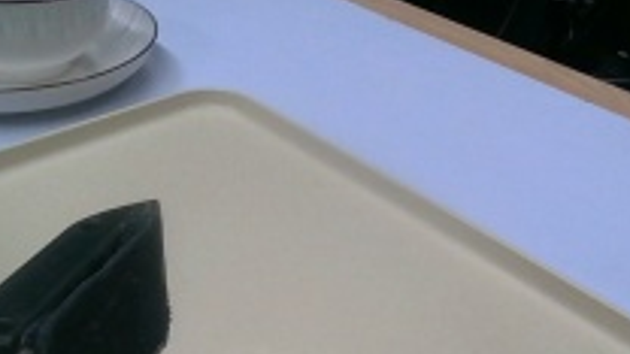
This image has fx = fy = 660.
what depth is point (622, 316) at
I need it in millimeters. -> Around 278 millimeters
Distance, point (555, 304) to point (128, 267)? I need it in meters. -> Around 0.255 meters
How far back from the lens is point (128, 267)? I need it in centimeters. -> Around 8.4 centimeters
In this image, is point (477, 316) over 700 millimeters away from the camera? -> No
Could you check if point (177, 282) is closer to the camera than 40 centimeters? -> Yes
